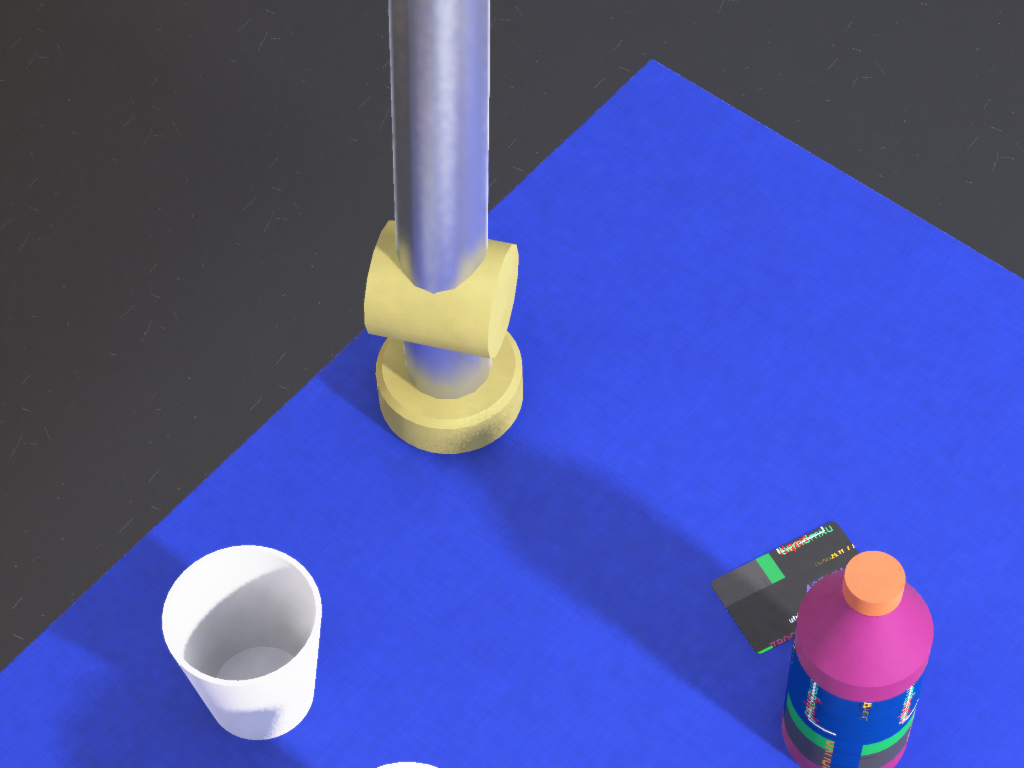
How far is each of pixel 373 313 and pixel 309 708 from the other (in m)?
0.224

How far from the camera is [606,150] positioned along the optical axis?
5.079ft

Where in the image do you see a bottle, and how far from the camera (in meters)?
(856,666), 1.189 meters

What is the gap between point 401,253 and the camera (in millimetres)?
1311

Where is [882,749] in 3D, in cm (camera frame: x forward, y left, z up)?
(125.9, -19.7, -19.5)

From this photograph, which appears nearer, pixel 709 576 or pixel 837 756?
pixel 837 756

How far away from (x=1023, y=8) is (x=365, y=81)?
76.6 centimetres

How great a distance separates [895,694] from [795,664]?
0.183ft

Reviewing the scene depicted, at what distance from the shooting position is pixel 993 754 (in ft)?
4.255

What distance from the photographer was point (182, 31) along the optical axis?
9.025 ft

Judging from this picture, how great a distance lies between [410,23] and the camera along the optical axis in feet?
3.884

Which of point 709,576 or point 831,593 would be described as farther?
point 709,576

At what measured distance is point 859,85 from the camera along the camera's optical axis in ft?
8.779

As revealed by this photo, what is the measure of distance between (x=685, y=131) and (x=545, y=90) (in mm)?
1144

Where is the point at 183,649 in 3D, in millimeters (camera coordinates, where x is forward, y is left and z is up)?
(1277, 178, -144)

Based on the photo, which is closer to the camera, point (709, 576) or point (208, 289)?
point (709, 576)

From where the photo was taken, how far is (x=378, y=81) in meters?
2.699

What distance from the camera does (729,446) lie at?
1.415m
